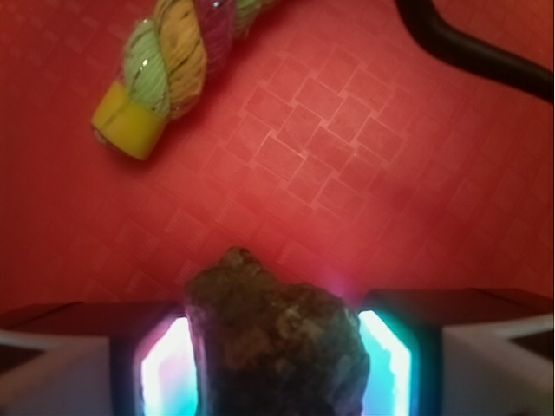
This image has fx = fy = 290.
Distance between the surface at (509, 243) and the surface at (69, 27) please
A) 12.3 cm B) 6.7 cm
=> A
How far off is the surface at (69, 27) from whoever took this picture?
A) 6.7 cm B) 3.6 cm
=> A
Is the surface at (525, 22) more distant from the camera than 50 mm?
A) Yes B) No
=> A
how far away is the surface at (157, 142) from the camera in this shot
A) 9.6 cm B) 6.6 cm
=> B
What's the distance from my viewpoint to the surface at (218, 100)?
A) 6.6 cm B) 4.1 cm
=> A
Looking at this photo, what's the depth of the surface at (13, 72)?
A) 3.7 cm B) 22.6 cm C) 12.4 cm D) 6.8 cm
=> D
